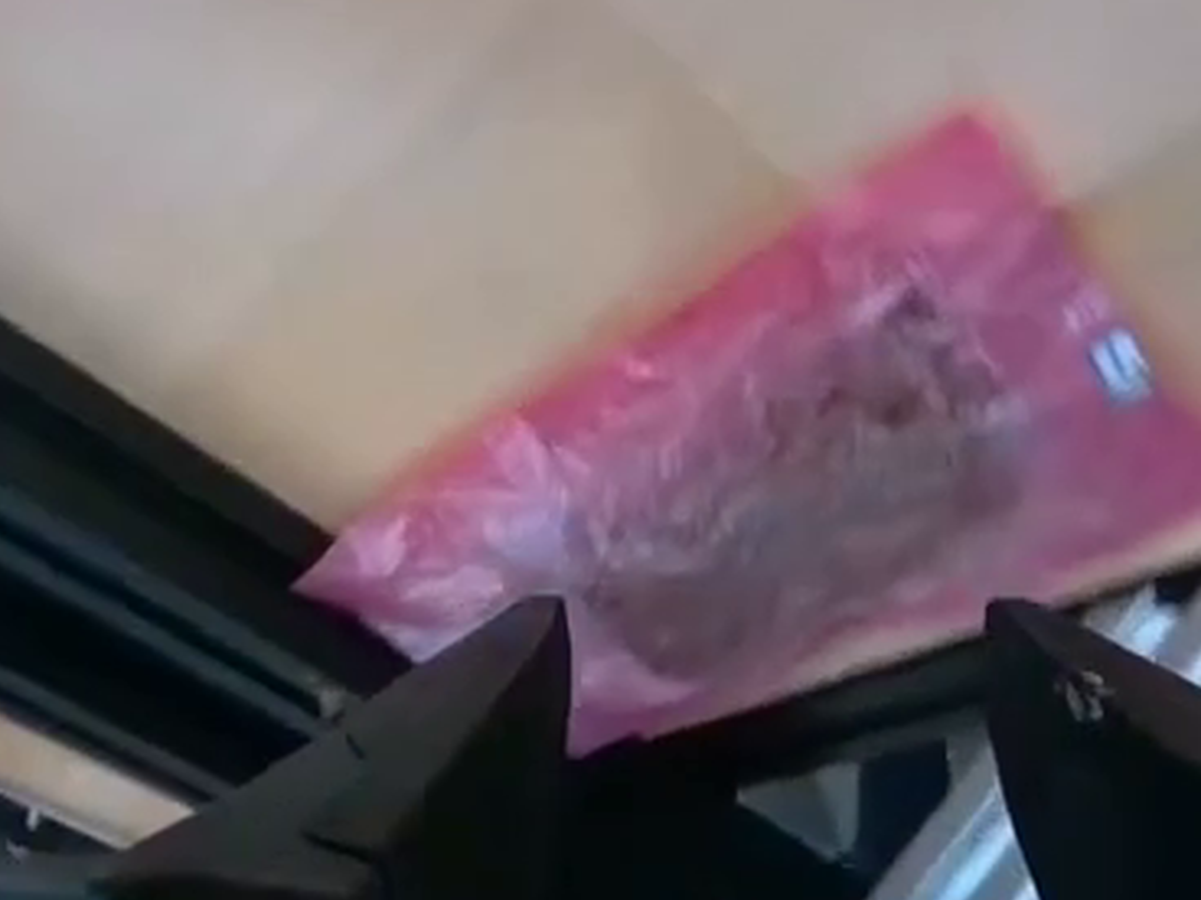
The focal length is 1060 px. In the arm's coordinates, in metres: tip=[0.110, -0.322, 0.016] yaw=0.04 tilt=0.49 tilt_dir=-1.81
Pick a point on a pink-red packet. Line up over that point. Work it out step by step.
Pink-red packet: pixel (886, 432)
Going straight down, the gripper lands at: (810, 448)
Offset right in the image ~ 0.009 m
Offset up in the image ~ 0.005 m
Image right, in the arm's axes = (cos(yaw), sin(yaw)) = (cos(0.04), sin(0.04)) = (0.999, 0.040)
Image up, in the arm's axes = (-sin(yaw), cos(yaw)) = (-0.040, 0.999)
Move = offset right * image right + offset up * image up = 0.009 * (0.999, 0.040) + 0.005 * (-0.040, 0.999) = (0.009, 0.005) m
Target = tip + move = (0.110, -0.322) + (0.009, 0.005) = (0.119, -0.317) m
Distance to move = sqrt(0.009**2 + 0.005**2) = 0.010 m
Lined up before the move (within 0.02 m)? 0.010 < 0.02, so yes
